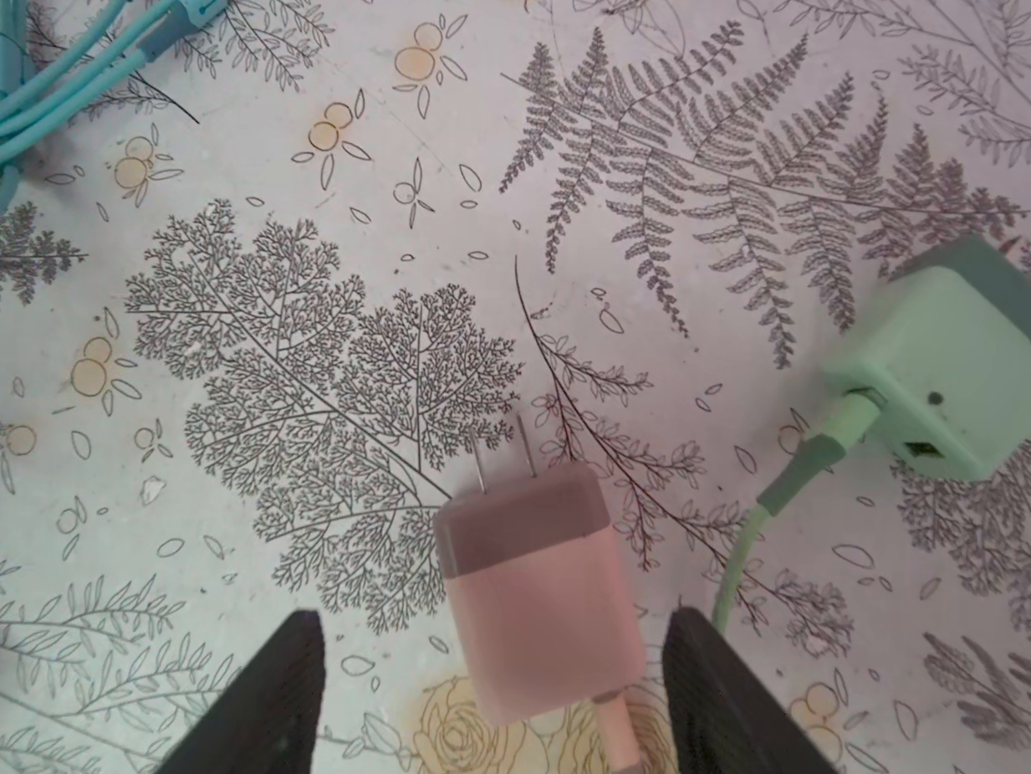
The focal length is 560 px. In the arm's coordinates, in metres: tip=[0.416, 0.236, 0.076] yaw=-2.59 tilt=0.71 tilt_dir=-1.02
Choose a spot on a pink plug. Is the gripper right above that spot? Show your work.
Pink plug: pixel (534, 585)
Where the gripper would land: (488, 599)
Gap right in the picture ≈ 0.011 m
Gap up in the picture ≈ 0.003 m
Picture right, in the arm's axes = (cos(yaw), sin(yaw)) = (cos(-2.59), sin(-2.59)) = (-0.852, -0.524)
Picture up, in the arm's axes = (-sin(yaw), cos(yaw)) = (0.524, -0.852)
Move = gap right · picture right + gap up · picture up = 0.011 · (-0.852, -0.524) + 0.003 · (0.524, -0.852) = (-0.008, -0.008) m
Goal = tip + move = (0.416, 0.236) + (-0.008, -0.008) = (0.408, 0.228) m
Distance to move = √((-0.008)² + (-0.008)²) = 0.011 m
Lined up (within 0.02 m)? 0.011 < 0.02, so yes
